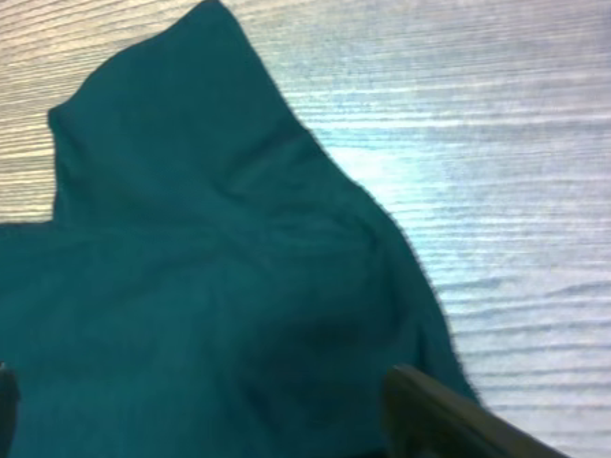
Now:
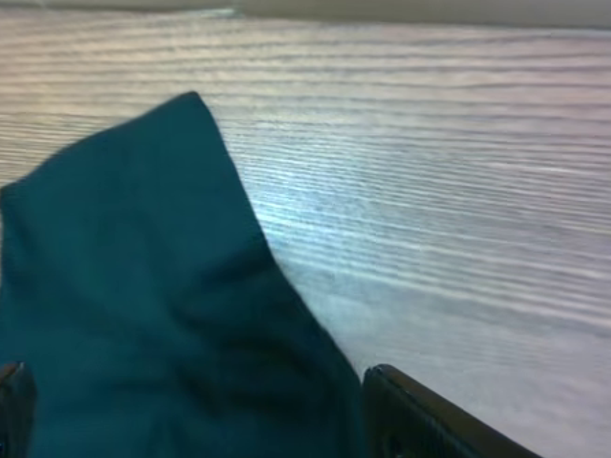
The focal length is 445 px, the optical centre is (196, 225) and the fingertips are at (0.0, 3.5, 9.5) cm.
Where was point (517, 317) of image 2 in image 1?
[510, 131]
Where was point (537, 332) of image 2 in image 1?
[533, 140]
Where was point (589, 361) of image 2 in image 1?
[586, 154]
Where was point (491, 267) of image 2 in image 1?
[476, 91]
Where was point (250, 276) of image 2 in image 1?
[282, 147]
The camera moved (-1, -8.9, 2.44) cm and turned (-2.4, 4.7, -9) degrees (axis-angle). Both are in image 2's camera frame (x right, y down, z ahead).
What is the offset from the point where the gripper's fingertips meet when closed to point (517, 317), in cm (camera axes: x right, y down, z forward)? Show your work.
Same point in image 1: (510, 131)
Lens distortion: small
Corrected for the turn = (510, 131) rotated by (2.4, -4.7, 9) degrees = (472, 162)
Disparity in y = 162 - 317 = -155 px
Pixels from centre = 162 - 225 = -63 px
Depth = (focal length × move down - pixels from centre × move ahead) / disparity = (445 × (-8.9) - (-63) × 2.44) / (-155) = (-3960.5 - (-153.72)) / (-155) = -3806.78 / (-155) = 24.6 cm
Right of the camera ≈ 18.0 cm
Down from the camera ≈ 5.2 cm
Offset = (right, down, depth) - fingertips = (18.0, 5.2, 24.6) - (0.0, 3.5, 9.5) = (18.0, 1.7, 15.1) cm
Between the fingers? no
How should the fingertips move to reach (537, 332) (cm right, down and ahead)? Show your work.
Same point in image 1: (533, 140)
Lens distortion: small
Corrected for the turn = (533, 140) rotated by (2.4, -4.7, 9) degrees = (491, 174)
Disparity in y = 174 - 332 = -158 px
Pixels from centre = 174 - 225 = -51 px
Depth = (focal length × move down - pixels from centre × move ahead) / disparity = (445 × (-8.9) - (-51) × 2.44) / (-158) = (-3960.5 - (-124.44)) / (-158) = -3836.06 / (-158) = 24.3 cm
Right of the camera ≈ 18.9 cm
Down from the camera ≈ 6.0 cm
Offset = (right, down, depth) - fingertips = (18.9, 6.0, 24.3) - (0.0, 3.5, 9.5) = (18.9, 2.5, 14.8) cm
Between the fingers? no
